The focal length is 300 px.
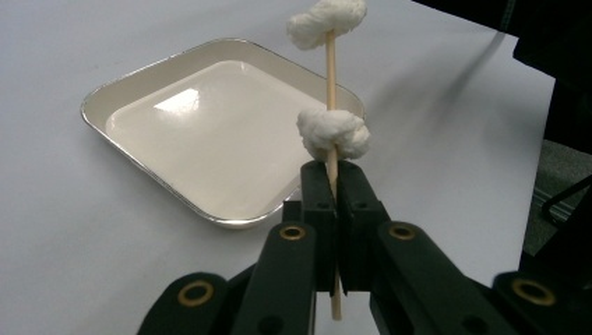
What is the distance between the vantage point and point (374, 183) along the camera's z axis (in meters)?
0.20

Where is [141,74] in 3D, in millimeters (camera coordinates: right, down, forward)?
(-112, -67, 218)

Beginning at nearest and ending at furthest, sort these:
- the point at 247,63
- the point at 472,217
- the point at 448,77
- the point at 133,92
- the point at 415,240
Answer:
1. the point at 415,240
2. the point at 472,217
3. the point at 133,92
4. the point at 247,63
5. the point at 448,77

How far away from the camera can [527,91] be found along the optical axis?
316 millimetres

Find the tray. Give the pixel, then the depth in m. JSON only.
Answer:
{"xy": [141, 91], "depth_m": 0.221}

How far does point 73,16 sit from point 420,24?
0.40m

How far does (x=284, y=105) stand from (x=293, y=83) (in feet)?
0.10

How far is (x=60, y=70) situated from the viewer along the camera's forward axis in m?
0.23

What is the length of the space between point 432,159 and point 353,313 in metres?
0.13

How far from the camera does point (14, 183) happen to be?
6.51 inches

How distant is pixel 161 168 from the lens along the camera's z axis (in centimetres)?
18.3

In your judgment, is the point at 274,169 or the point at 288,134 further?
the point at 288,134

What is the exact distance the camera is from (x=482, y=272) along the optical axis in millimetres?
168

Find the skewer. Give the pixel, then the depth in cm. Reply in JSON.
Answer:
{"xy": [333, 173], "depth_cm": 9.5}

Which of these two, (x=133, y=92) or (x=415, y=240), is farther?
(x=133, y=92)

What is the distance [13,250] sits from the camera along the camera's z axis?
0.466 feet

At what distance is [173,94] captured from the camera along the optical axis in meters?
0.23

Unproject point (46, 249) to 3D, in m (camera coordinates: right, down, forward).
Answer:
(-0.120, 0.039, 0.144)

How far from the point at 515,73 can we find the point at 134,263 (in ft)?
1.35
